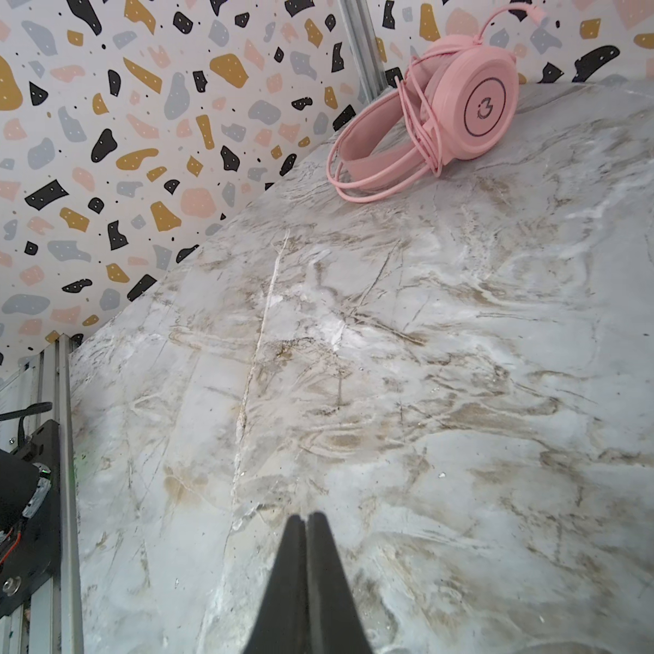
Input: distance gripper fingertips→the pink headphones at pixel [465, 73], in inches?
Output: 16.7 inches.
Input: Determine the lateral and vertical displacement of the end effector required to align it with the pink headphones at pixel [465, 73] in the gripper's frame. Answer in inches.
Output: Right: 6.4 inches; up: 5.2 inches.
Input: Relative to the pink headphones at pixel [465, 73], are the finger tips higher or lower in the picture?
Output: Lower.
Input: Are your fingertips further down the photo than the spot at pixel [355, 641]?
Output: No.
